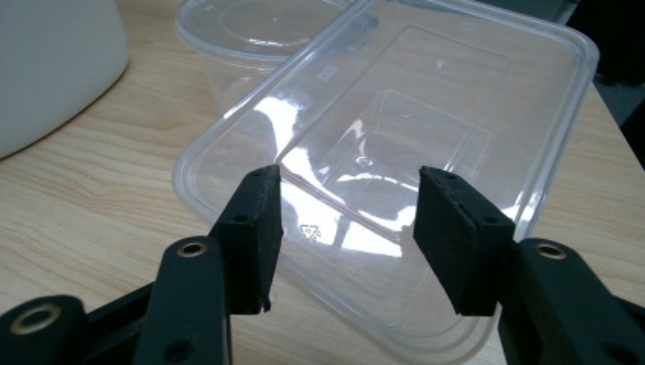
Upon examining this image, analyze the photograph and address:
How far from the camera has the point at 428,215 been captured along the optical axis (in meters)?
0.097

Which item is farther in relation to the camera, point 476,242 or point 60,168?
point 60,168

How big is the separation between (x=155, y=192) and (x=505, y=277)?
0.178 metres

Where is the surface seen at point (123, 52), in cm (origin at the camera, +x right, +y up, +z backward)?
(-15.6, 10.3, -25.9)

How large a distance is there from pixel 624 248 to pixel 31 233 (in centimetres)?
32.2

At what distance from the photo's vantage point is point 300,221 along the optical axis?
0.599 ft

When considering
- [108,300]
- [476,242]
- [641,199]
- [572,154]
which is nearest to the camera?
[476,242]

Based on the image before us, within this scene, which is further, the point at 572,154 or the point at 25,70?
the point at 572,154

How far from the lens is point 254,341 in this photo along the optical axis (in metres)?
0.139

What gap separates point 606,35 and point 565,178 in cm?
199.1

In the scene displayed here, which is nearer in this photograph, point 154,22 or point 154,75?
point 154,75

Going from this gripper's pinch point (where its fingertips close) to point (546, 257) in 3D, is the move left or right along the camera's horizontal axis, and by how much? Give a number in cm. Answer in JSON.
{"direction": "right", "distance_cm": 3.7}

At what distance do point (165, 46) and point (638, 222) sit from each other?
0.388 meters

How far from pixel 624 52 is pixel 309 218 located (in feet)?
7.355

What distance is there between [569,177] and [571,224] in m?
0.047

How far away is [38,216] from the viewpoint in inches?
6.71

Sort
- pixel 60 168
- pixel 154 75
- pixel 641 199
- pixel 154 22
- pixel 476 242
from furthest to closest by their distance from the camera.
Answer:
pixel 154 22 > pixel 154 75 > pixel 641 199 > pixel 60 168 > pixel 476 242

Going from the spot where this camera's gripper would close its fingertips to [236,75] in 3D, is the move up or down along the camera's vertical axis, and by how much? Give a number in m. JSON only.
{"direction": "up", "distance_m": 0.098}

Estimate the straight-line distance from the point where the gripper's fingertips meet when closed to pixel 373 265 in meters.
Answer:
0.069

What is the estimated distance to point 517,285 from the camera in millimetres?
69

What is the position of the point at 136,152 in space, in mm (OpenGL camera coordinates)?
(-117, 19, -208)

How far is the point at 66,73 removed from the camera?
8.17 inches

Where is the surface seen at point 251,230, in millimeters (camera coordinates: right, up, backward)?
(-15, -11, -73)

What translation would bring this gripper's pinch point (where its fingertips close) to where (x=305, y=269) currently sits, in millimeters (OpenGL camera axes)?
(-17, -36, -49)

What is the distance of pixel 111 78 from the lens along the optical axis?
24.8 centimetres

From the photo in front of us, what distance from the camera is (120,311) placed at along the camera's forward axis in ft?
0.215

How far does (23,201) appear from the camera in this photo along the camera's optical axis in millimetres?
176
